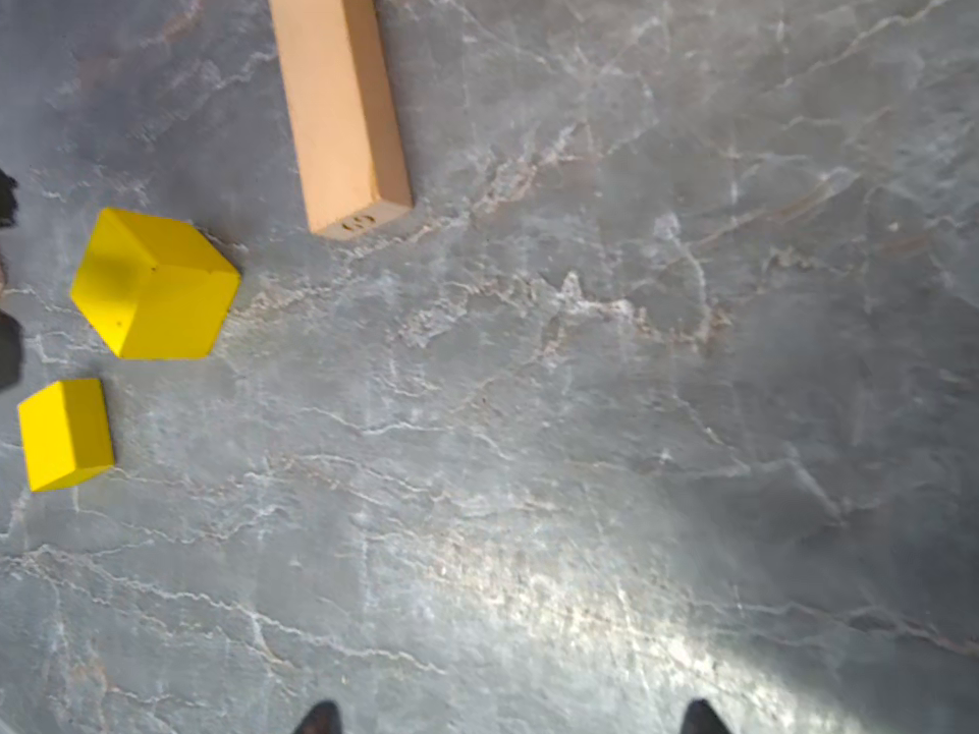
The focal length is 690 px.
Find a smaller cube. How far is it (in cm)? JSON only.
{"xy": [66, 431], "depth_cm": 23.2}
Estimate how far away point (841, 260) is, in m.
0.132
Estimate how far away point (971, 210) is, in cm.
12.2
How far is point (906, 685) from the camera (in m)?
0.126
